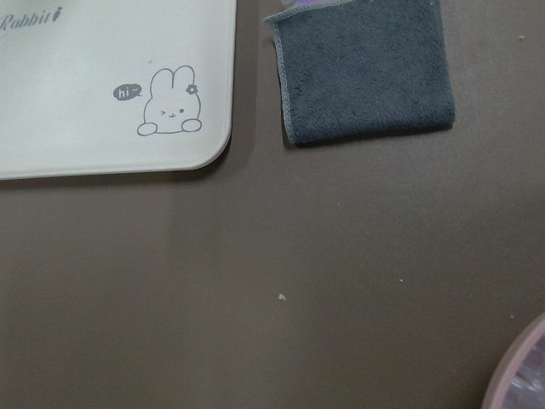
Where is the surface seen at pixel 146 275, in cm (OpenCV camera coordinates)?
(-10.2, 5.8, 31.7)

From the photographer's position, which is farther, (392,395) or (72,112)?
(72,112)

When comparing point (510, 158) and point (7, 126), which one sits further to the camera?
point (7, 126)

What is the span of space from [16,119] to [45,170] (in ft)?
0.238

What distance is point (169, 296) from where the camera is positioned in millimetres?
309

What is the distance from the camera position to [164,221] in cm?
32.4

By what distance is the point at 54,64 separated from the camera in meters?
0.387

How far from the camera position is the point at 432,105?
28.1 centimetres

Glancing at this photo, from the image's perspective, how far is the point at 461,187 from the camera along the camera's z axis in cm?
27.6

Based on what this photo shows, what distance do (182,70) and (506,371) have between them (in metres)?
0.319

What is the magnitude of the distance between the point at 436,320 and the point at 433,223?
65mm

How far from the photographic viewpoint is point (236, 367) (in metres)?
0.286

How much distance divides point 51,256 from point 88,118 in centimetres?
12.7

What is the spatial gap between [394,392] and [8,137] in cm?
40.3

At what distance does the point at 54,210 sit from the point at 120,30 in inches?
7.12

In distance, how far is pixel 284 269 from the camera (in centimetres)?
29.3

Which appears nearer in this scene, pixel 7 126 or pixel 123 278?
pixel 123 278

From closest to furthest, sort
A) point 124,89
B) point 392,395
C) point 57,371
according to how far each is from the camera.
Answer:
point 392,395 → point 57,371 → point 124,89

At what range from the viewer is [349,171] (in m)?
0.297

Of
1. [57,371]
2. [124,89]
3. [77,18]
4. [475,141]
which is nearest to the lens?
[475,141]

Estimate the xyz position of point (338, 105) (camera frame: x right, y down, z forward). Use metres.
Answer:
(0.049, -0.074, 0.296)

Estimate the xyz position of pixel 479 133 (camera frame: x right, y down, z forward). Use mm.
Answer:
(147, -50, 281)

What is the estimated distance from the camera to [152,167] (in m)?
0.327
